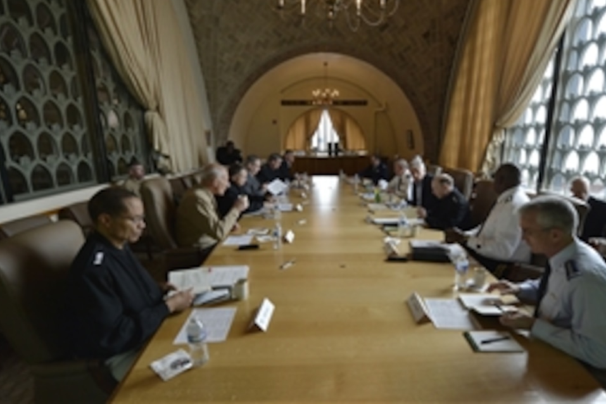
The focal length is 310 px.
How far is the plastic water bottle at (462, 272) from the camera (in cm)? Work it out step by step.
Edges: (461, 258), (463, 289)
Actual size across the line of sight ≈ 16.5 cm
Size in pixels = √((463 - 461)² + (289 - 258)²) = 31 px
Depth = focal length × actual size / size in pixels = 310 × 16.5 / 31 = 165.0 cm
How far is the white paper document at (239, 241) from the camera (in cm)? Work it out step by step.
Edges: (223, 241), (252, 239)
Actual size across the line of sight ≈ 22.6 cm
Size in pixels = √((252 - 223)² + (241 - 239)²) = 29 px
Depth = focal length × actual size / size in pixels = 310 × 22.6 / 29 = 241.6 cm
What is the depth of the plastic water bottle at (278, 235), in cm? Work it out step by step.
Edges: (278, 222), (278, 249)
Actual size across the line of sight ≈ 20.8 cm
Size in pixels = 249 - 222 = 27 px
Depth = focal length × actual size / size in pixels = 310 × 20.8 / 27 = 238.8 cm
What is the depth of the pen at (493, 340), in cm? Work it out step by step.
Edges: (480, 343), (509, 337)
Actual size across the line of sight ≈ 11.2 cm
Size in pixels = √((509 - 480)² + (343 - 337)²) = 30 px
Depth = focal length × actual size / size in pixels = 310 × 11.2 / 30 = 115.7 cm
